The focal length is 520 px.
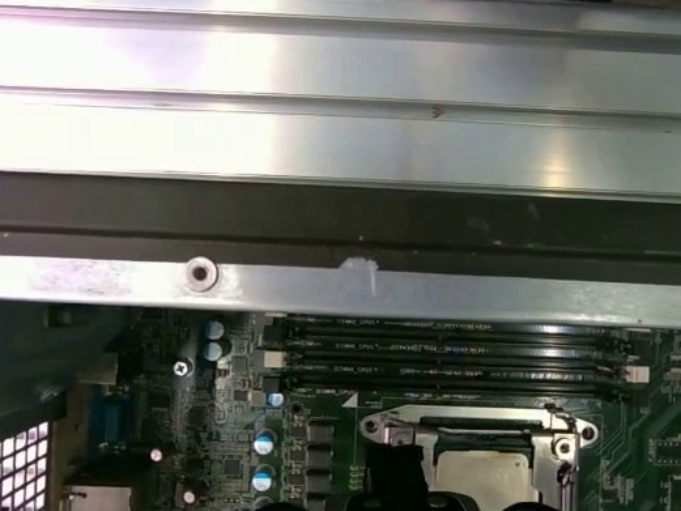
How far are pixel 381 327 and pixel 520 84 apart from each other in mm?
140

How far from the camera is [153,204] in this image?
7.6 cm

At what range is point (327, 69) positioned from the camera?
10.07 inches

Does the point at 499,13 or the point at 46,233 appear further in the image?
the point at 499,13

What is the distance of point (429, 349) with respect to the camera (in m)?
0.220

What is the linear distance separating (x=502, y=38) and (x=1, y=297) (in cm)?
24.8

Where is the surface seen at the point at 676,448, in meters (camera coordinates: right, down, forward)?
(0.147, 0.085, 0.217)

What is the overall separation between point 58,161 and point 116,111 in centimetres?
3.7

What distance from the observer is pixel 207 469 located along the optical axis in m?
0.220

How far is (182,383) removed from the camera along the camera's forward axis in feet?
0.729

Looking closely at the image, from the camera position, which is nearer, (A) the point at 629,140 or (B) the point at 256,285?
(B) the point at 256,285

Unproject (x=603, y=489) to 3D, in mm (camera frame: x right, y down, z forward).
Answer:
(114, 101, 217)

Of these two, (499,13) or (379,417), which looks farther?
(499,13)

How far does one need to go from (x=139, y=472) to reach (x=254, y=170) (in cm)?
14.1

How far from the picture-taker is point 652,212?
0.245 ft

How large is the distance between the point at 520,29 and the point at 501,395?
6.97 inches

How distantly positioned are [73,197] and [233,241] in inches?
0.93

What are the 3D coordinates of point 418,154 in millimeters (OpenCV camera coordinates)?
(39, -49, 254)

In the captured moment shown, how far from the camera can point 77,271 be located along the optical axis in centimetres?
7.6

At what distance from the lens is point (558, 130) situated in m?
0.253

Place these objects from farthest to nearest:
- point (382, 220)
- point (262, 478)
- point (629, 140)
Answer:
point (629, 140) > point (262, 478) > point (382, 220)

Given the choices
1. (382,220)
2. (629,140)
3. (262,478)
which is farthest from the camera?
(629,140)

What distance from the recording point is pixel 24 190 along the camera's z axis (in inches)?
2.98
